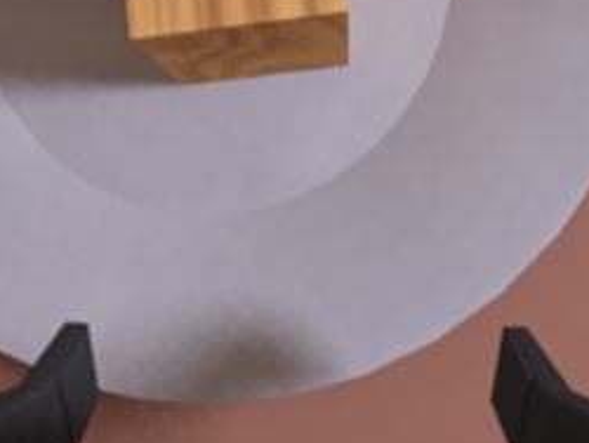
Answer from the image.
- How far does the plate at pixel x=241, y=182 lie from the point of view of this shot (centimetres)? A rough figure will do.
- 20 centimetres
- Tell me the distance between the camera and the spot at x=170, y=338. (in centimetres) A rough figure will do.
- 19 centimetres
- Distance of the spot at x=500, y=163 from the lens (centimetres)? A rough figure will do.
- 18 centimetres
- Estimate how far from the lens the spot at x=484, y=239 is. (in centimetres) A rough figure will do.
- 18 centimetres
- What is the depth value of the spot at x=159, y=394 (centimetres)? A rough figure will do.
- 19 centimetres
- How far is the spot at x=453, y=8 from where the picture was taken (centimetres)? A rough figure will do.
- 19 centimetres
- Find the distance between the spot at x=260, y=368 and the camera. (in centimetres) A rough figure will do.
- 18 centimetres
